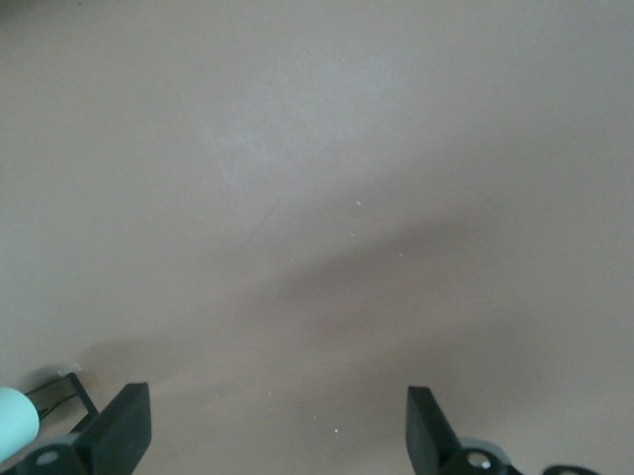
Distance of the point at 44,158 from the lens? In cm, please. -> Roughly 51.4cm.
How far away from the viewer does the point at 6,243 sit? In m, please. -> Roughly 0.535m.
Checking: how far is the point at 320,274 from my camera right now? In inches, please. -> Roughly 20.9in.
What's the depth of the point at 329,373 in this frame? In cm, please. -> Roughly 55.5cm.
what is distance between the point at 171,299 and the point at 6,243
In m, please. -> Roughly 0.219m.
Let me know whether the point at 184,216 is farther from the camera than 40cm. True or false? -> True.
